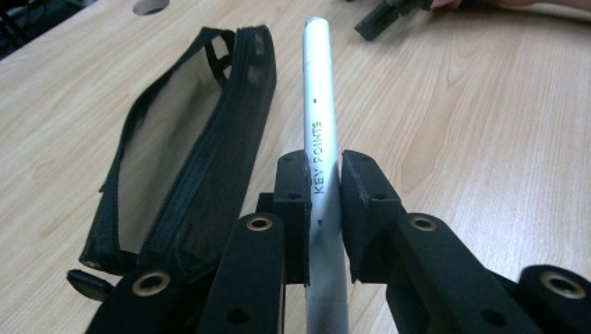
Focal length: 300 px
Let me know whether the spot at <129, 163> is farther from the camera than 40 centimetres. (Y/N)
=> N
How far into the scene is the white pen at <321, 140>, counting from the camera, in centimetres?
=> 10.8
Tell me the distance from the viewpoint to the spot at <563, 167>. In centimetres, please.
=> 22.8
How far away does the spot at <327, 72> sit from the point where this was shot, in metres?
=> 0.127
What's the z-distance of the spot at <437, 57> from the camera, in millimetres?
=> 307
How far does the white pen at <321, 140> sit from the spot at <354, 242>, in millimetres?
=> 39
